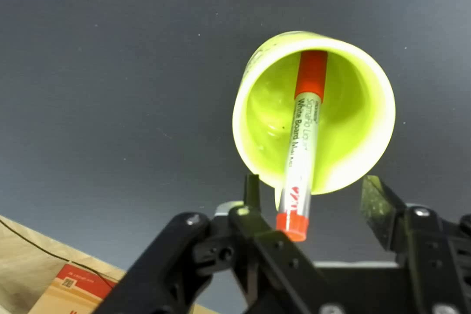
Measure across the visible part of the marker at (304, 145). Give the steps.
True size ~ 1.5 cm
Endpoints: (289, 143), (316, 147)
Size in pixels = sqrt((316 - 289)**2 + (147 - 143)**2) = 27 px
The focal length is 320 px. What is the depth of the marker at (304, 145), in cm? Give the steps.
Depth = focal length * true size / size in pixels = 320 * 1.5 / 27 = 17.8 cm
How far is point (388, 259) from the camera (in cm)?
33.4
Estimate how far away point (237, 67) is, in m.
0.250
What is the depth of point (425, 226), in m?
0.113
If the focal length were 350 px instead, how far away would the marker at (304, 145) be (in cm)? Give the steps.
Depth = focal length * true size / size in pixels = 350 * 1.5 / 27 = 19.4 cm
